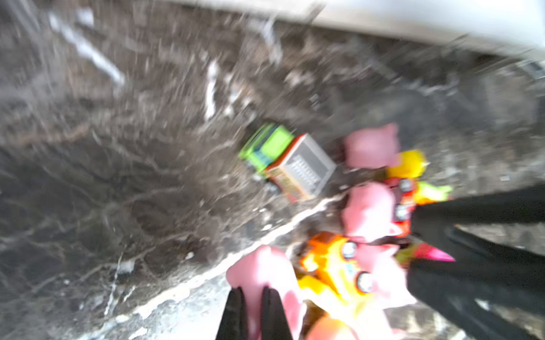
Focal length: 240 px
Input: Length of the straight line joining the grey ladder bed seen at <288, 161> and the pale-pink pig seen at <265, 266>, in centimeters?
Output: I get 6.7 centimeters.
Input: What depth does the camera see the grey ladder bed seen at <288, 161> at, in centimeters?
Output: The grey ladder bed seen at <288, 161> sits about 14.5 centimeters away.
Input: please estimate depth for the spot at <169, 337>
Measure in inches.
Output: Looks like 5.5 inches.
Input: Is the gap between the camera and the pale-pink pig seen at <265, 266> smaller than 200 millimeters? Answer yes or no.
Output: Yes
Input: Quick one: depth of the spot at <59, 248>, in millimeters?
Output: I'd say 121 millimeters.
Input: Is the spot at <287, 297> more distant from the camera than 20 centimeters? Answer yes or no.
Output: No
